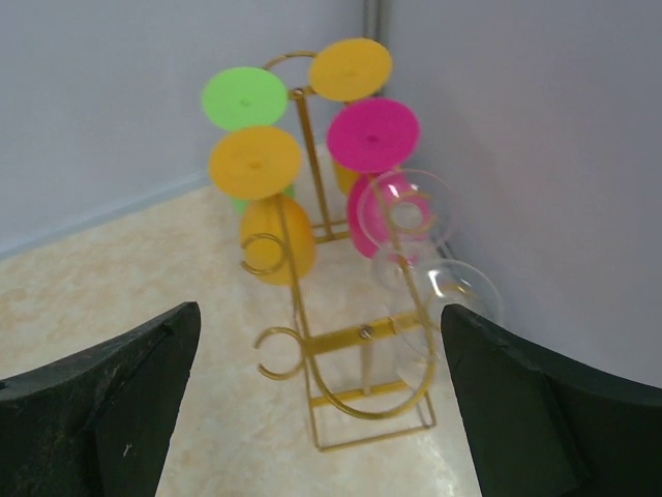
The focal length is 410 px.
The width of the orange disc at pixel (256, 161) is 2.9 in.
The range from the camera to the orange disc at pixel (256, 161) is 12.9 in.
